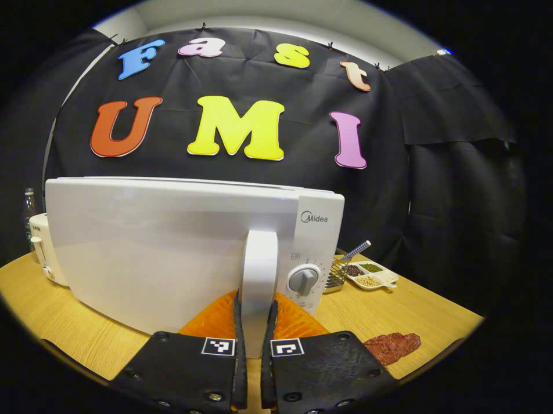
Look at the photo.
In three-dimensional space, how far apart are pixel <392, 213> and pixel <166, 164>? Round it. 0.95 metres.
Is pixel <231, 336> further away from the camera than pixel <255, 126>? No.
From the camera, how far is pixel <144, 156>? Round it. 0.49 metres.
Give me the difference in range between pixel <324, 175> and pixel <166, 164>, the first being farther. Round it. 0.13 metres.
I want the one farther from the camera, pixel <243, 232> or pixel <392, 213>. Pixel <392, 213>.
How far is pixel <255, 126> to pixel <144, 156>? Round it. 0.41 metres.
